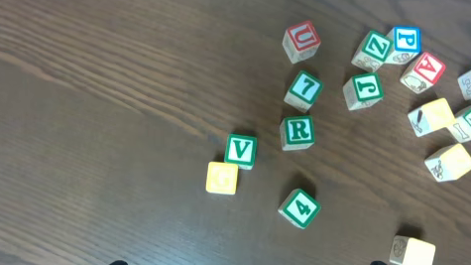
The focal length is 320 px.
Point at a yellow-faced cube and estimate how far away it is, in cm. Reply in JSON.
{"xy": [221, 171], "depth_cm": 32.9}
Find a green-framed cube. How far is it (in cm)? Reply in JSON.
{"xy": [241, 144], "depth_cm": 33.4}
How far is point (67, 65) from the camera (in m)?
0.369
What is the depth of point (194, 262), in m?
0.345
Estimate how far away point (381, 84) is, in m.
0.383
